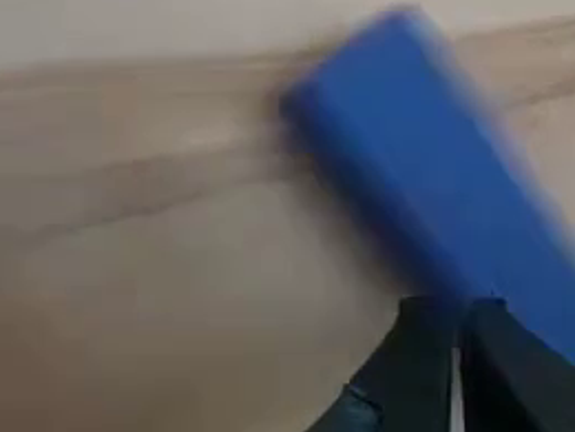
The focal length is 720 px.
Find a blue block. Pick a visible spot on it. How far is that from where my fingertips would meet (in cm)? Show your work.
Where the fingertips would meet: pixel (457, 329), depth ≈ 11.0 cm
Blue block: pixel (396, 131), depth ≈ 11.4 cm
Ahead = object depth - fingertip depth = 11.4 - 11.0 = 0.4 cm
Right of the fingertips ≈ -0.9 cm
Down from the fingertips ≈ -3.0 cm
Straight-line distance = sqrt(ahead^2 + right^2 + down^2) = sqrt(0.4^2 + (-0.9)^2 + (-3.0)^2) = 3.2 cm
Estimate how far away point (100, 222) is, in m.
0.102
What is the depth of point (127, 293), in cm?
10.2
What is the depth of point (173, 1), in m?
0.112
